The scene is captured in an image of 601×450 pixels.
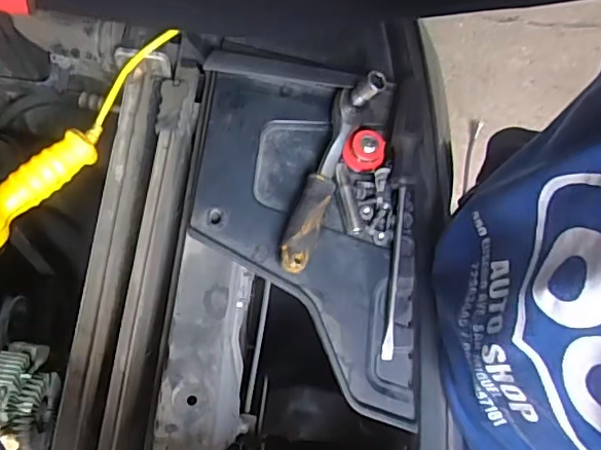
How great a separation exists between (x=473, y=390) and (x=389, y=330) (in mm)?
98

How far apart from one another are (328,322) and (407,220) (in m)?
0.117

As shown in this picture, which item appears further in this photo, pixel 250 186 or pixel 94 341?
pixel 250 186

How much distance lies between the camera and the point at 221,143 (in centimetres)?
50.2

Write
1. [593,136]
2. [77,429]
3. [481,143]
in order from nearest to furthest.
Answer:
[593,136] < [77,429] < [481,143]

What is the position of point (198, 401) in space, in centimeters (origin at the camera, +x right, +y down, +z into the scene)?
(-8.1, 14.0, 44.8)

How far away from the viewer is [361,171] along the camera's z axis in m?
0.531

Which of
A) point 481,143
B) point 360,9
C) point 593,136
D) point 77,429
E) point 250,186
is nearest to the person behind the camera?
point 593,136

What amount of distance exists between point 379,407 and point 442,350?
67mm

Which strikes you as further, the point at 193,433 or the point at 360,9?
the point at 193,433

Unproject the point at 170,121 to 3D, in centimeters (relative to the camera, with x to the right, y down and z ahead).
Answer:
(-11.7, -9.2, 50.3)

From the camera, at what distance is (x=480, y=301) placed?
402mm

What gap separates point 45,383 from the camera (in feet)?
2.310

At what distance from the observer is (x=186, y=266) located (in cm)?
47.8

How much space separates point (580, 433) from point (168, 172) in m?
0.361

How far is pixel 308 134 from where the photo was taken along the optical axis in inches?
21.07

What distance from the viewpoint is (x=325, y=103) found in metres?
0.538

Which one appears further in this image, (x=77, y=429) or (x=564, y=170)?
(x=77, y=429)

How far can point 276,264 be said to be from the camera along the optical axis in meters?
0.480

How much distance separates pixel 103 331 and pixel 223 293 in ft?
0.337

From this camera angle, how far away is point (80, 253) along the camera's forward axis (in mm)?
966

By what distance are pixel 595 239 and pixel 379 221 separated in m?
0.231

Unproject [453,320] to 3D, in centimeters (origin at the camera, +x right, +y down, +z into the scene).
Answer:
(10.9, 6.8, 42.6)
